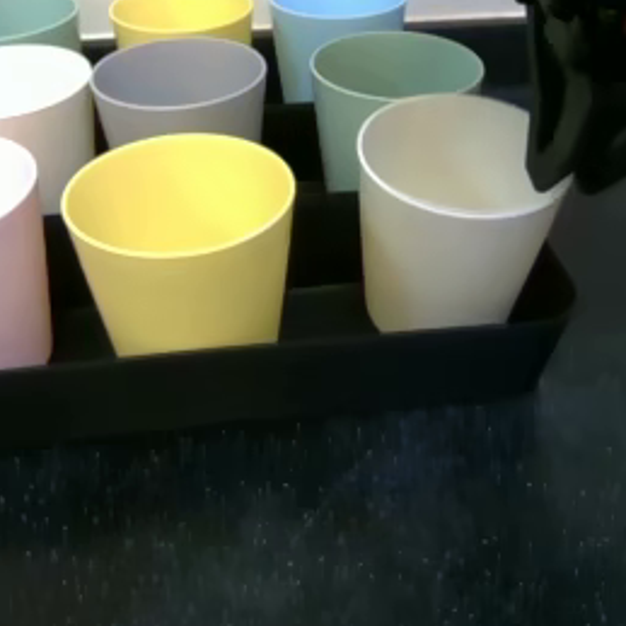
Q1. Check whether the white cup at x=431, y=269 measures more than 1 inch from side to side.
A1. yes

Q2. If I drew a straight line from the black tray at x=334, y=368 to the yellow cup at x=180, y=204, how long would it be? Give it in inches. A rough figure will do.
A2. 3

Q3. Please check if the yellow cup at x=180, y=204's width goes beyond 4.5 inches.
A3. no

Q4. please estimate depth for the black tray at x=334, y=368
Give it in inches. A rough figure will do.
A4. 11

